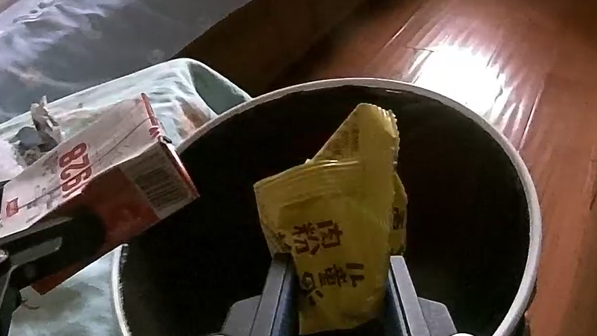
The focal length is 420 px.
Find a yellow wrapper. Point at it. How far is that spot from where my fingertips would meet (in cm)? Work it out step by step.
Where the fingertips would meet: at (335, 274), depth ≈ 12.9 cm
Yellow wrapper: at (333, 212), depth ≈ 11.5 cm
Forward = object depth − fingertip depth = 11.5 − 12.9 = -1.4 cm
Right of the fingertips ≈ -0.1 cm
Down from the fingertips ≈ -2.2 cm
Straight-line distance = √(forward² + right² + down²) = √((-1.4)² + (-0.1)² + (-2.2)²) = 2.6 cm
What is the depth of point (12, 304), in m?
0.09
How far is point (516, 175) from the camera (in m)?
0.17
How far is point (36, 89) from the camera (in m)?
0.58
